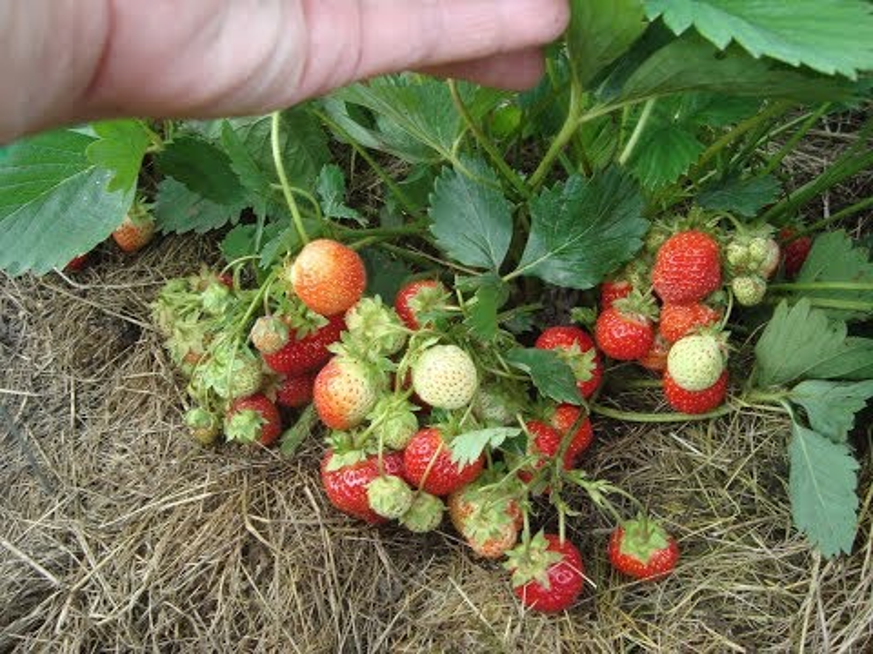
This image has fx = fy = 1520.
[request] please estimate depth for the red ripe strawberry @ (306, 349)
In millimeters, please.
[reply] 641 millimeters
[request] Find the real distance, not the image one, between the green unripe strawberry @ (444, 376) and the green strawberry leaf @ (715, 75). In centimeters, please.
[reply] 15.8 centimeters
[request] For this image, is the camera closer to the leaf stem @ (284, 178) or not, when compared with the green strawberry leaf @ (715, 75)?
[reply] no
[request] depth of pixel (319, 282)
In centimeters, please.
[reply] 60.8 centimeters
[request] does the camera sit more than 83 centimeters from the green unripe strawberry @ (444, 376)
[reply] no
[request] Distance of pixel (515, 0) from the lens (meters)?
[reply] 0.491 meters
